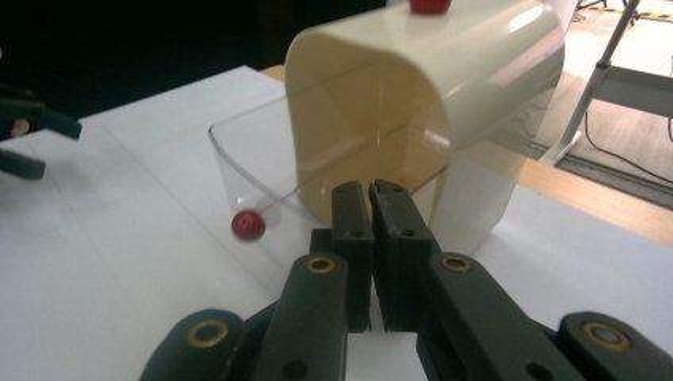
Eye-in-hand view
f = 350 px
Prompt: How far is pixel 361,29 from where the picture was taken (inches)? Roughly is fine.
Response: about 7 inches

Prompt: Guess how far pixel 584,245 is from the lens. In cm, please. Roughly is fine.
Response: about 34 centimeters

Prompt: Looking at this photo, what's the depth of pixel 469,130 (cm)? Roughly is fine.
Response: about 16 centimeters

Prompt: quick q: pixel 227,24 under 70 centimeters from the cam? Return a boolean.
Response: false

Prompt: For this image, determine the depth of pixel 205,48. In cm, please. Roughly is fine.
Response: about 99 centimeters

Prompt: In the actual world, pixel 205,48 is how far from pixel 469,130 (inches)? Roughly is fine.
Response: about 40 inches

